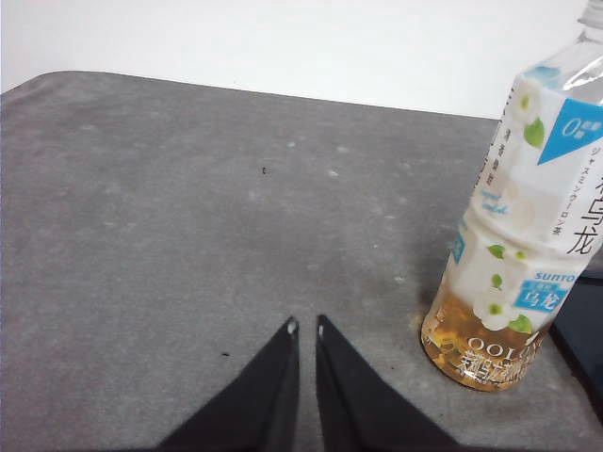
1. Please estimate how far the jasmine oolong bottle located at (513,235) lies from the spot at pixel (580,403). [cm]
~13.1 cm
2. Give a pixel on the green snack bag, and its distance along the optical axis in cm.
I can't answer that: there isn't a green snack bag in the photo.
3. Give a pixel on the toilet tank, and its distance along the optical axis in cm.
I can't see the toilet tank here.
